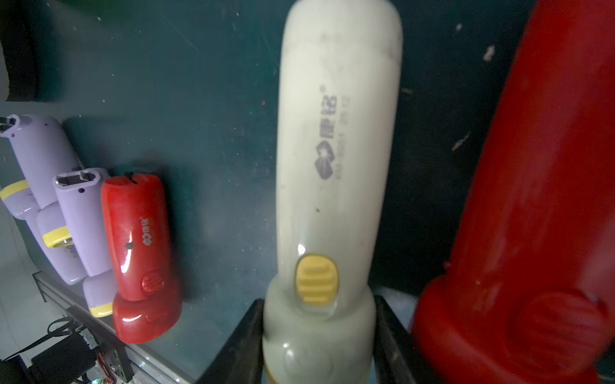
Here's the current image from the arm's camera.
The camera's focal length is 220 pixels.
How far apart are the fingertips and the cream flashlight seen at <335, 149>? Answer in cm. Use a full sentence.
The cream flashlight seen at <335, 149> lies roughly 7.1 cm from the fingertips.

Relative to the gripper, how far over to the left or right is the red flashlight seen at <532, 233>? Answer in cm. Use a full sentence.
Lining my fingers up with the red flashlight seen at <532, 233> takes a sideways move of 4.9 cm to the right.

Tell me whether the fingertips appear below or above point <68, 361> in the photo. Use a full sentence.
The fingertips appear above point <68, 361> in the photo.

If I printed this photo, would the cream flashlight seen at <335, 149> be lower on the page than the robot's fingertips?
No.

